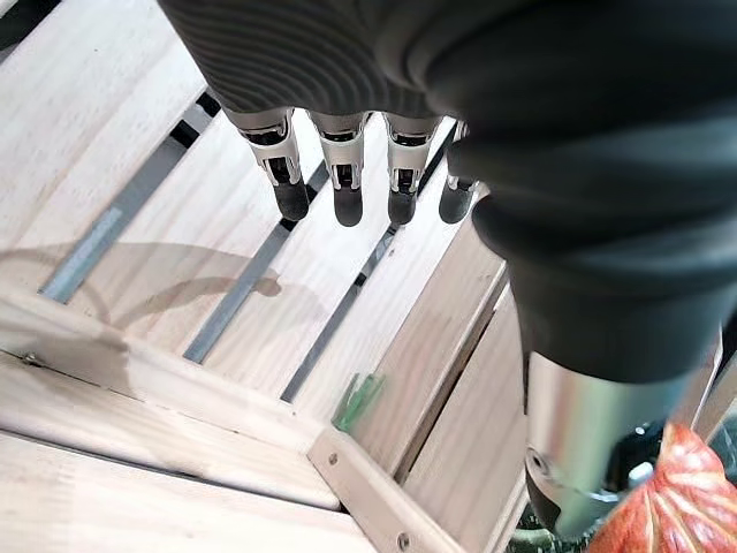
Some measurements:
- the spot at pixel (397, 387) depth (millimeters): 276
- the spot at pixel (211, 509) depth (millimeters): 136
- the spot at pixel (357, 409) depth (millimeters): 281
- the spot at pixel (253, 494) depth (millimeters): 165
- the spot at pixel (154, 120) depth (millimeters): 180
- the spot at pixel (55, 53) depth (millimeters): 153
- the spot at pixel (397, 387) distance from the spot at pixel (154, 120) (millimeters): 222
